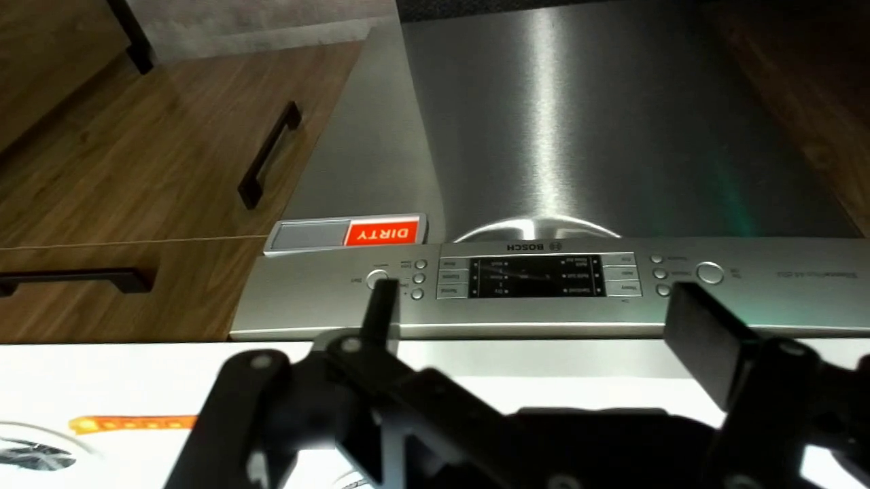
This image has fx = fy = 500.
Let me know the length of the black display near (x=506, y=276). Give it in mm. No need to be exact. 119
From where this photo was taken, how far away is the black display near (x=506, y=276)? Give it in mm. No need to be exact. 458
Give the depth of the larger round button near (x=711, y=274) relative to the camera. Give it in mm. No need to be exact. 430
